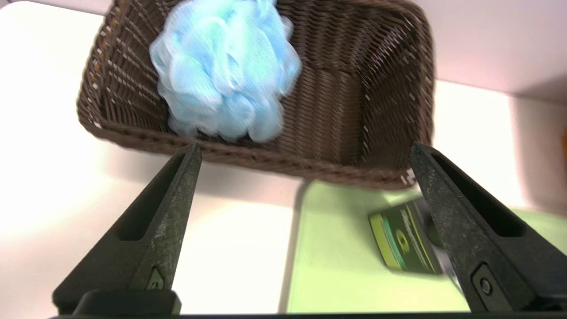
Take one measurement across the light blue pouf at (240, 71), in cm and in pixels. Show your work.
Physical size ~ 13.7 cm
Edge pixels: (157, 71), (300, 71)
Size in pixels = 300 - 157 = 143 px
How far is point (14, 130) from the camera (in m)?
0.327
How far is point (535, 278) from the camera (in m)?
0.062
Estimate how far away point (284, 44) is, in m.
0.266
